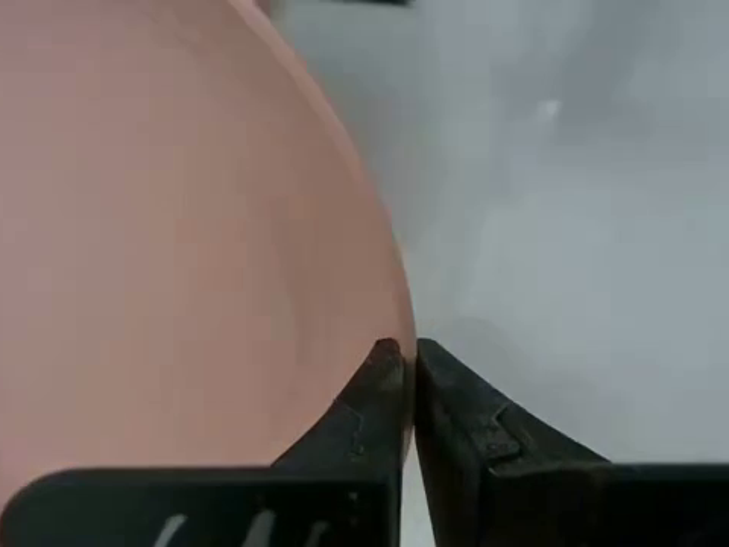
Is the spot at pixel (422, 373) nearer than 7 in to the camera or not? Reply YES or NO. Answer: YES.
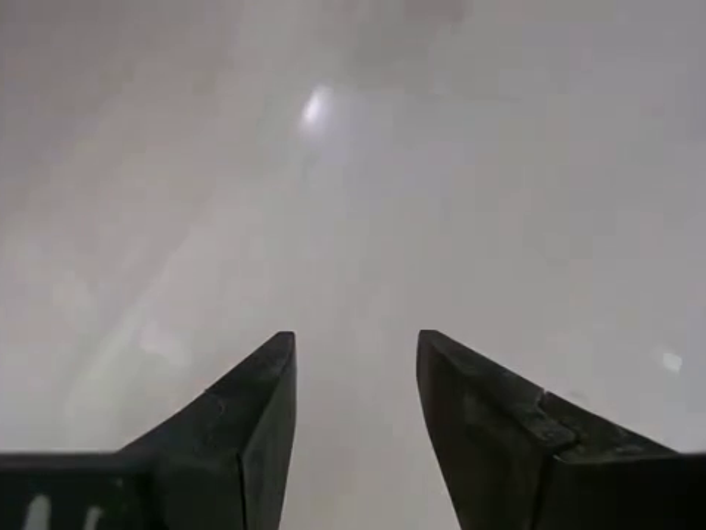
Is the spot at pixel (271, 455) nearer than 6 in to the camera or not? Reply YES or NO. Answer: YES.
